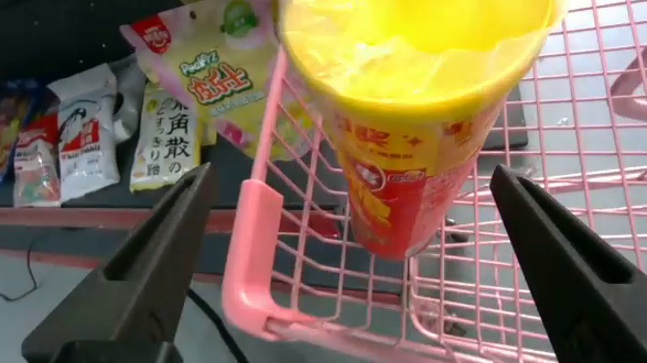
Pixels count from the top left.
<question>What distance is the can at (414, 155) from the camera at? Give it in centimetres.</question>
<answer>10.5 cm</answer>
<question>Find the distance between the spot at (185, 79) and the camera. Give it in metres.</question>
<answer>0.376 m</answer>
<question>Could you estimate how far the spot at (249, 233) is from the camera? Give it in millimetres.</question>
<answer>184 mm</answer>
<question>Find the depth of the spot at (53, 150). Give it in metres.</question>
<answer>0.632 m</answer>
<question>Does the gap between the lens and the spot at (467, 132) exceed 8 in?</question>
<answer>nope</answer>
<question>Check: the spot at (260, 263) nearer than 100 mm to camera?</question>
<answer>nope</answer>
